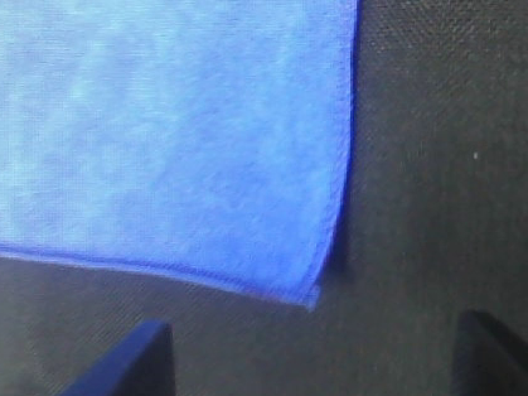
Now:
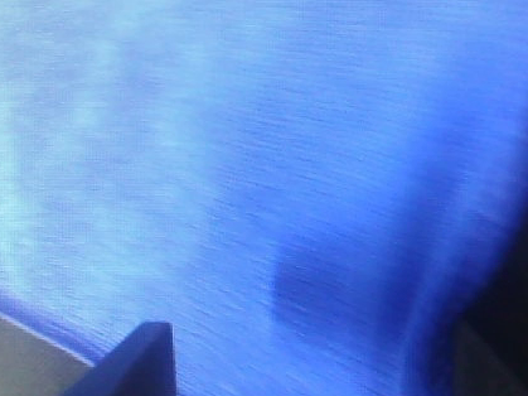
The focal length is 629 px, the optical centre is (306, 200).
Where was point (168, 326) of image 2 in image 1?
on the gripper
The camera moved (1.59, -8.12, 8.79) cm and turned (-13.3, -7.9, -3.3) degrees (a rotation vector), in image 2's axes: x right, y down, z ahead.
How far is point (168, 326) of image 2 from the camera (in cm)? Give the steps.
Match in image 1: it moves with the camera, so can't triangulate
Estimated depth ≈ 11.3 cm
